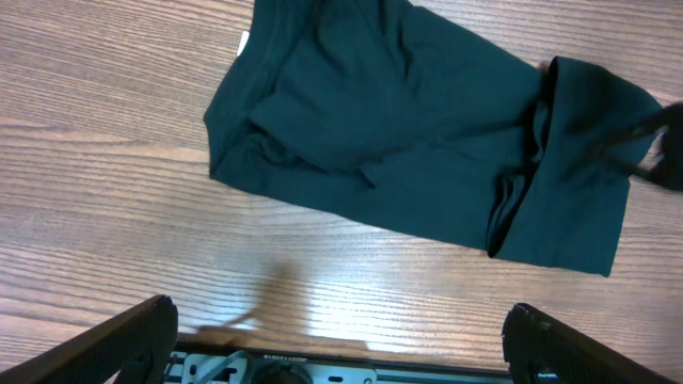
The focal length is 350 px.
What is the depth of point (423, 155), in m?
0.386
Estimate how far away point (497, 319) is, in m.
0.421
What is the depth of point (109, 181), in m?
0.344
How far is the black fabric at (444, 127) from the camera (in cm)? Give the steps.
Real span ≈ 46.8 cm
Edge pixels: (229, 70), (626, 176)
Apparent span = sqrt((626 - 229)^2 + (176 - 70)^2) = 411 px
Depth = focal length * real span / apparent span = 350 * 46.8 / 411 = 39.9 cm
